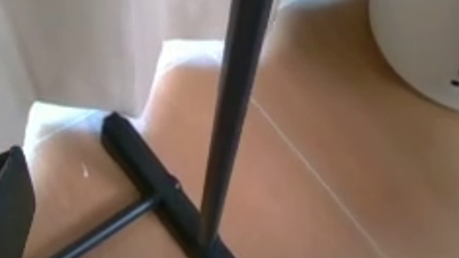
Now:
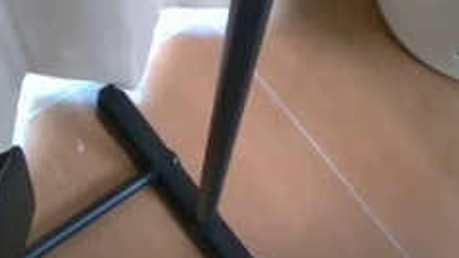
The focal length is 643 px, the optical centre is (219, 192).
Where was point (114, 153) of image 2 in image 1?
[117, 179]
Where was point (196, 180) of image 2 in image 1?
[197, 204]
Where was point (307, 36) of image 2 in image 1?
[307, 69]
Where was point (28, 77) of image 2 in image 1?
[35, 105]
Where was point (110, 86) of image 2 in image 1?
[114, 114]
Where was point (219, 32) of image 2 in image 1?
[220, 63]
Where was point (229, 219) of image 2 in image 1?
[229, 243]
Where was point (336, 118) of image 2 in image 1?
[334, 145]
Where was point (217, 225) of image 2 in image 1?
[218, 248]
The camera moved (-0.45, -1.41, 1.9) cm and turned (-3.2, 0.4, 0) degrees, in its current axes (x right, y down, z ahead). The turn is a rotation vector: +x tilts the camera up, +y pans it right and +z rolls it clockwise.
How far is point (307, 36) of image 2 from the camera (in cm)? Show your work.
Match in image 1: (307, 69)
Lens distortion: small
With the camera's turn undone = (307, 69) rotated by (3.2, -0.4, 0) degrees = (303, 31)
Shift in y = 31 − 36 = -5 px, too small to triangulate
Depth by eye ≈ 85.7 cm
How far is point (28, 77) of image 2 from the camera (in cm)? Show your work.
Match in image 1: (35, 105)
Lens distortion: small
With the camera's turn undone = (35, 105) rotated by (3.2, -0.4, 0) degrees = (28, 68)
Shift in y = 68 − 77 = -9 px, too small to triangulate
Depth by eye ≈ 77.0 cm
